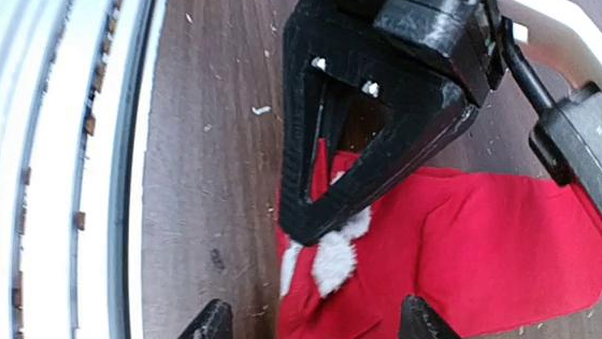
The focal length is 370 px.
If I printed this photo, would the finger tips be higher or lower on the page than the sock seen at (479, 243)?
The finger tips are lower in the photo.
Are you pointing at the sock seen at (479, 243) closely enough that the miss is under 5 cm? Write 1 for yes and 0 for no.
0
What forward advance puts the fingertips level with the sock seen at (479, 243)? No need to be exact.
Estimated 5 cm.
